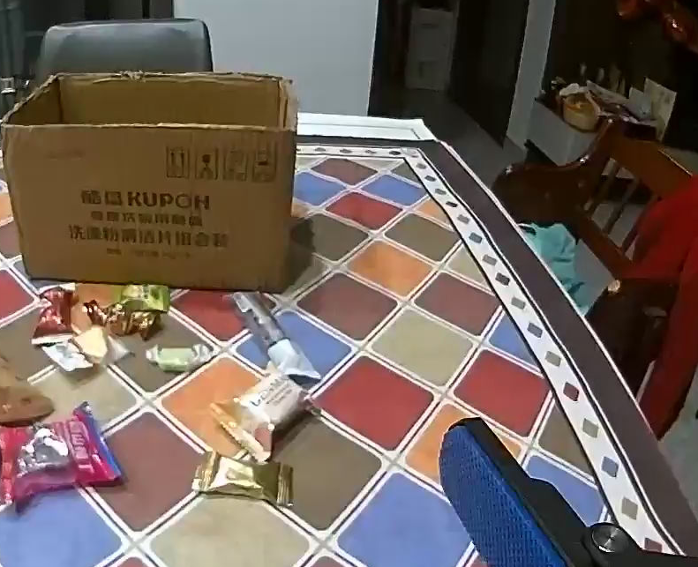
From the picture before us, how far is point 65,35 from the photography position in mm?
944

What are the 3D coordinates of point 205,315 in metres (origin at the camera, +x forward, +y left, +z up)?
(0.435, 0.117, -0.027)

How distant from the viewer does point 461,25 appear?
3.368 m

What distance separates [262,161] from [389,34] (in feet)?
11.281

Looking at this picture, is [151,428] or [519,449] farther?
[519,449]

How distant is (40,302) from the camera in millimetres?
410

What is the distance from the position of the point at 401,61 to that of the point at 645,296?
3244 mm

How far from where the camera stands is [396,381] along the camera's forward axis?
0.407 meters

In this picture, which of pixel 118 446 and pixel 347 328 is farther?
pixel 347 328

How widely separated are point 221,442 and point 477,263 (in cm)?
33.2

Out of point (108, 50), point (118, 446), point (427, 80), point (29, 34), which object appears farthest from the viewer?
point (427, 80)

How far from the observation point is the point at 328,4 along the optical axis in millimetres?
1438

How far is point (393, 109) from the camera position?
10.753ft

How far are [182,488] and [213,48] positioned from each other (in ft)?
4.683

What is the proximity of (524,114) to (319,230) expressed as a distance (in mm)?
2524

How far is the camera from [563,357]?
0.454 m

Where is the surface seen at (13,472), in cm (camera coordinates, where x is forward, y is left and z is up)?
(26.1, 18.9, -11.5)

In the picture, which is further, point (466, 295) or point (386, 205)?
point (386, 205)

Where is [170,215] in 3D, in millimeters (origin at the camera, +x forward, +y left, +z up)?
(406, 138, 53)

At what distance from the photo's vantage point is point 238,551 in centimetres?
27.8

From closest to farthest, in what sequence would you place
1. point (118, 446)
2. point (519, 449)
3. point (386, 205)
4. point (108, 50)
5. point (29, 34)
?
point (118, 446)
point (519, 449)
point (386, 205)
point (108, 50)
point (29, 34)

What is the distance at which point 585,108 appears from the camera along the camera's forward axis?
2.207 meters

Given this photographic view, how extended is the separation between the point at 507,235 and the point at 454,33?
3.322m
